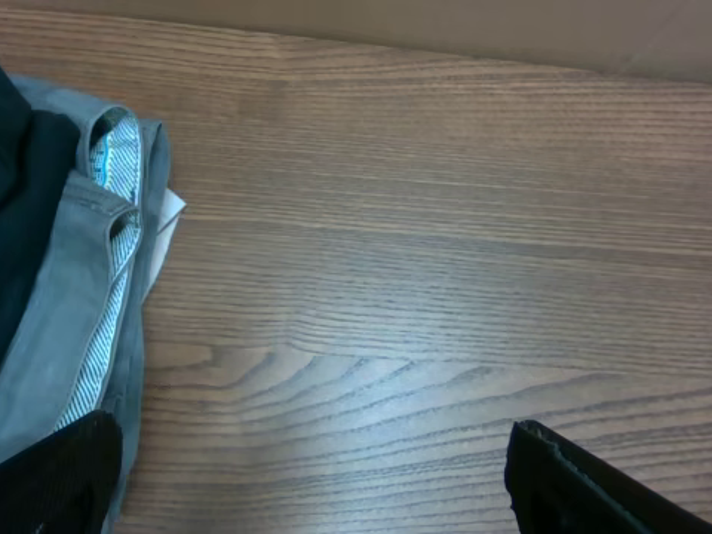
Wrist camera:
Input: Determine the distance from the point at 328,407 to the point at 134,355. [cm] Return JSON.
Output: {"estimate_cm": 12.4}
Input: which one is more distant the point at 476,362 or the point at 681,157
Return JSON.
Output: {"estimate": "point at 681,157"}
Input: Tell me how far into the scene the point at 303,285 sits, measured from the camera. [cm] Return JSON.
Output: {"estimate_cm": 32.9}
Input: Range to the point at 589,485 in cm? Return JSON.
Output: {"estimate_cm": 7.2}
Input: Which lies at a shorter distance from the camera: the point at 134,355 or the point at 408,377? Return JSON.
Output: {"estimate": "point at 134,355"}
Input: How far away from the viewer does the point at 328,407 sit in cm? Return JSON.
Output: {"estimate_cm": 30.9}
